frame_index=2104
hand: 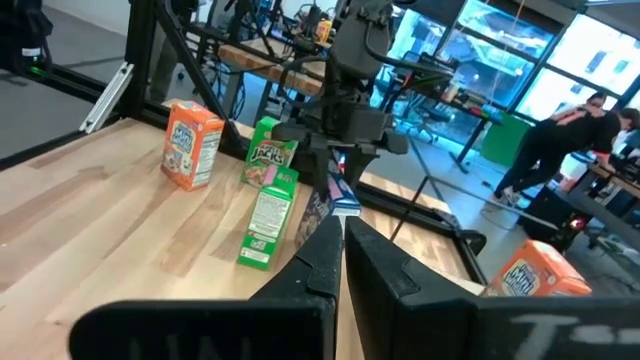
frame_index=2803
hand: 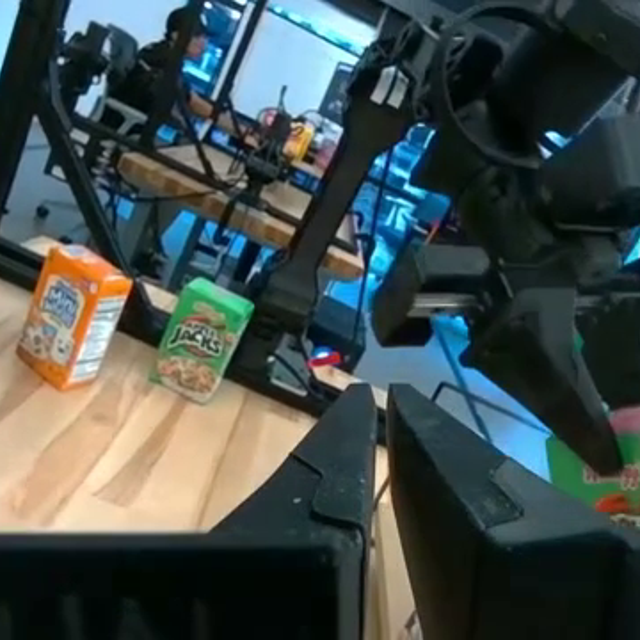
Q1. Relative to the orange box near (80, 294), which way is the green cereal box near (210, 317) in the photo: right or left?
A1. right

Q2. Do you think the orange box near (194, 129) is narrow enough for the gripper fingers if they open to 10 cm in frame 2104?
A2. yep

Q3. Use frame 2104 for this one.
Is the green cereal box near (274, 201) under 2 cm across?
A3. nope

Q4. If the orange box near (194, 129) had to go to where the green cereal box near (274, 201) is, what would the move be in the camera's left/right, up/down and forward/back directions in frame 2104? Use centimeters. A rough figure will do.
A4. 13 right, 10 down, 10 back

